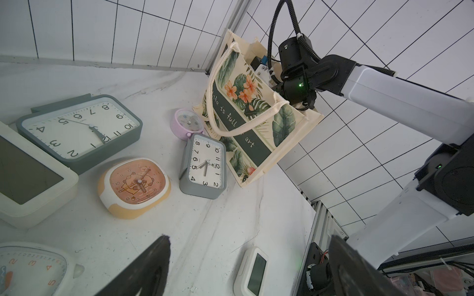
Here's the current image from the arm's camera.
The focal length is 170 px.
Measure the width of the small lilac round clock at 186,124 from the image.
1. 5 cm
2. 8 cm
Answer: 2.
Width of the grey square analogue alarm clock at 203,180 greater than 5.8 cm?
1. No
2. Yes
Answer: 2.
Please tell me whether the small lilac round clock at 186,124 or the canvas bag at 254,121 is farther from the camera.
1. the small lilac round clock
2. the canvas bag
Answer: 1.
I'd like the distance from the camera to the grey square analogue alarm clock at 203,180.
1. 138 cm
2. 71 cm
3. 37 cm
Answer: 3.
